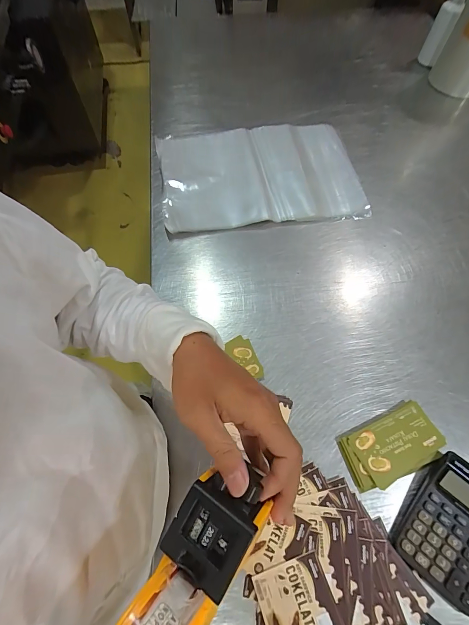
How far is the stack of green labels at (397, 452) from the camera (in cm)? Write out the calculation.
Edges: (348, 472), (434, 425)
Actual size ≈ 15.1 cm
Size in pixels = sqrt((434 - 348)^2 + (472 - 425)^2) = 98 px
Focal length ≈ 300 px
Depth = focal length * actual size / size in pixels = 300 * 15.1 / 98 = 46.2 cm
